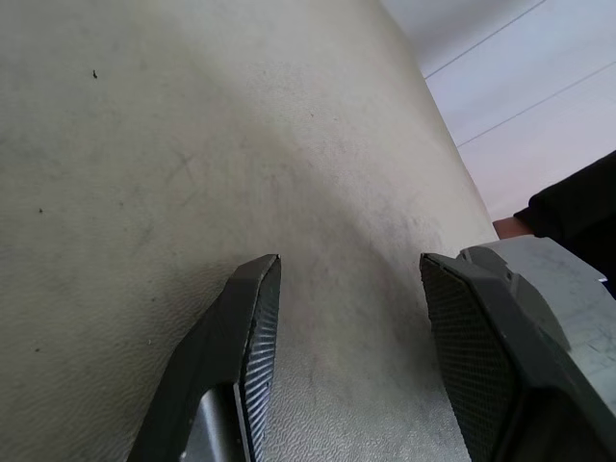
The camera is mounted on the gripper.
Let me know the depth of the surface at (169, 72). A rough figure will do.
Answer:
It's 0.11 metres away.
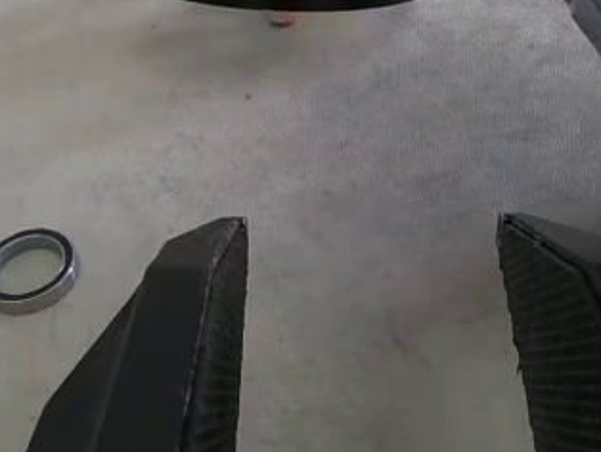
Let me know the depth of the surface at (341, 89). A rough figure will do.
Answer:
It's 0.19 metres away.
